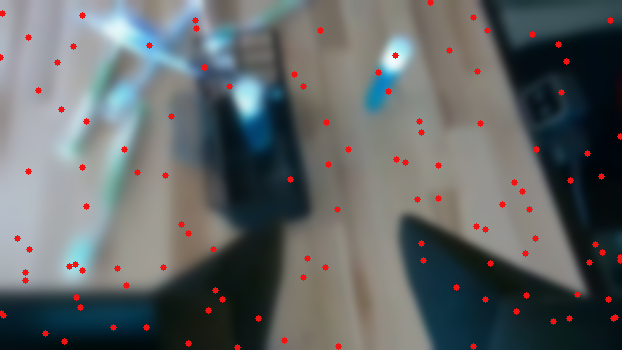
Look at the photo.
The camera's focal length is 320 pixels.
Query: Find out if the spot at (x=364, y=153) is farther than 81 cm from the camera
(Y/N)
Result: N
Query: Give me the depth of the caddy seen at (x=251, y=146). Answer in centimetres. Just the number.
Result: 32.4
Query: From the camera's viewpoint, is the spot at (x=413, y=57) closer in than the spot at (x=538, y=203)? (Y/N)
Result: N
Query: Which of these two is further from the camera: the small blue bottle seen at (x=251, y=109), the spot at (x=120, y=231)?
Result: spot at (x=120, y=231)
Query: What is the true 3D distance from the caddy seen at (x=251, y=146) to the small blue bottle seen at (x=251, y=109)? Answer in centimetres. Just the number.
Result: 7.3
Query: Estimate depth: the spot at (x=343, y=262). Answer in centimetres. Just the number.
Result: 31.3
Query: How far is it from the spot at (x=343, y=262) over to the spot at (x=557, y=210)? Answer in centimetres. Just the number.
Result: 23.8
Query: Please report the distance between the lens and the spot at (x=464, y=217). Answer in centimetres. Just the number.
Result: 33.0
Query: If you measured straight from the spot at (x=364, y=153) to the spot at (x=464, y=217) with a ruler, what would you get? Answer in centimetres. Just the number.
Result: 12.4
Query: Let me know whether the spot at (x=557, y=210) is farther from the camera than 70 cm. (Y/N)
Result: N
